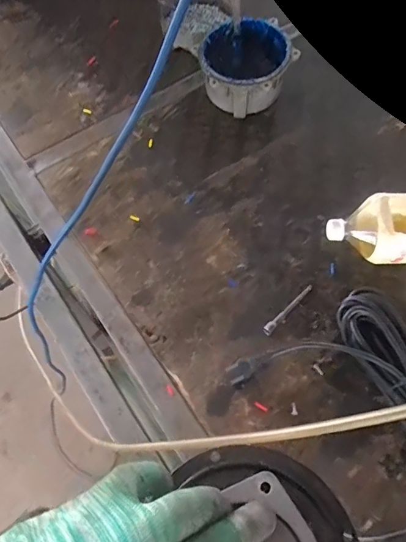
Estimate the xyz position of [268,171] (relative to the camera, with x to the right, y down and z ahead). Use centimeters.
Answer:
(10.9, -16.5, 70.4)

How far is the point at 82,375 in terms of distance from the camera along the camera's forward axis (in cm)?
56.6

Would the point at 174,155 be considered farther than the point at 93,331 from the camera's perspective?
No

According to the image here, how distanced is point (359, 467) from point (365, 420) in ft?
0.856

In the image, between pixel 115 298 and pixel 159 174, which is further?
pixel 159 174

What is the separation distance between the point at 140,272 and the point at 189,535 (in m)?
0.444

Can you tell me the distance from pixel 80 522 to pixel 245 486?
105 mm

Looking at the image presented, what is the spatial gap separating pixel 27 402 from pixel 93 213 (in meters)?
0.935

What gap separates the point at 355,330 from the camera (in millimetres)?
545

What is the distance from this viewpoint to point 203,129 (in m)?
0.737

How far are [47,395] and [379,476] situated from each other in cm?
110.4

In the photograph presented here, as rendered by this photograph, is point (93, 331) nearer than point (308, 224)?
No

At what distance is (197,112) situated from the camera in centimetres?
74.9

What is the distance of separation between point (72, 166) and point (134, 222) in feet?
0.501

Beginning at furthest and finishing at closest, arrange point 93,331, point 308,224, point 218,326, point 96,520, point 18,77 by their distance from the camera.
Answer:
point 93,331, point 18,77, point 308,224, point 218,326, point 96,520

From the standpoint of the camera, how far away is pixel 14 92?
30.47 inches

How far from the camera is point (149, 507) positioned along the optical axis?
22.1 cm

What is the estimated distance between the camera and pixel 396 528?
0.494 m

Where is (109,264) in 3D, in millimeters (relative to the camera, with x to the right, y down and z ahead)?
(-139, -10, 633)

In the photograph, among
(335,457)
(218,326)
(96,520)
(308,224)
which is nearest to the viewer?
(96,520)

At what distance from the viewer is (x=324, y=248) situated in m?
0.644

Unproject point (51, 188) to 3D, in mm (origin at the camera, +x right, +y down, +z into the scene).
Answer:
(-246, -133, 687)

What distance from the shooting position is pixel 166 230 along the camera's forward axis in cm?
66.3
